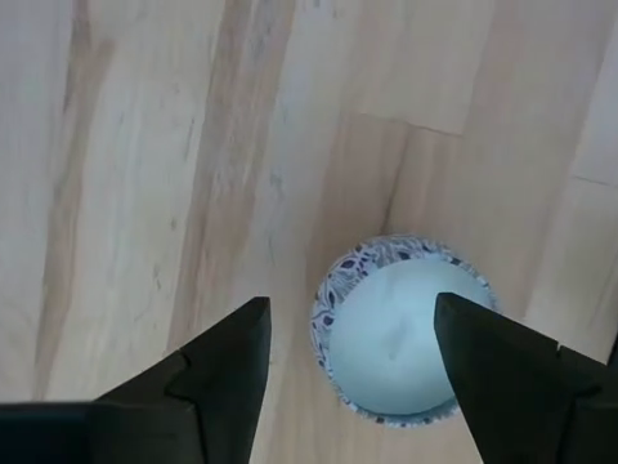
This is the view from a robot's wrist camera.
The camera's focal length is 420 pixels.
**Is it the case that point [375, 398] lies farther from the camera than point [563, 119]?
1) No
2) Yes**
1) No

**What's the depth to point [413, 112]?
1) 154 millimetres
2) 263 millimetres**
1) 154 millimetres

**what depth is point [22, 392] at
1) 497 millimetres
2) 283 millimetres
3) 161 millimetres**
3) 161 millimetres

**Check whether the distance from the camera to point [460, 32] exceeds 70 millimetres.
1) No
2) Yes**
2) Yes

